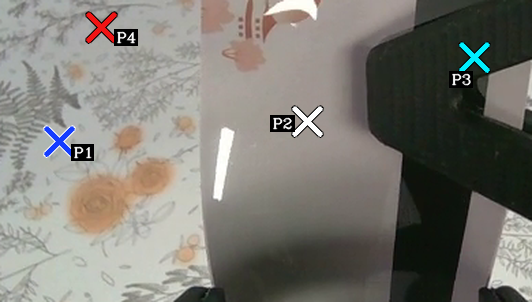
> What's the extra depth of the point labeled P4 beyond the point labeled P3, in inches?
17.8 inches
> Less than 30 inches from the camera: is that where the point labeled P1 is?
Yes
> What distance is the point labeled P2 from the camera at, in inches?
3.9 inches
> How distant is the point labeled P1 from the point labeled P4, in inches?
4.4 inches
